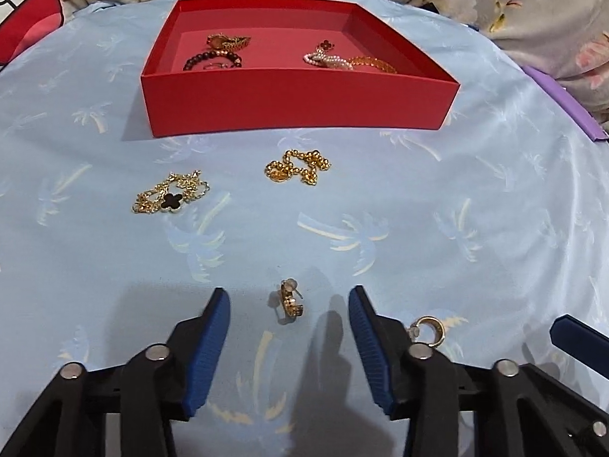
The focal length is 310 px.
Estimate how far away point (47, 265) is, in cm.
12.9
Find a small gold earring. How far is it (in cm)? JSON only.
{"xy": [293, 308], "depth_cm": 13.0}
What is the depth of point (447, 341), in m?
0.13
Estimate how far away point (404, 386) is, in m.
0.07
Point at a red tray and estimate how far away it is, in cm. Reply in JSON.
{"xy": [274, 90], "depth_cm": 19.2}
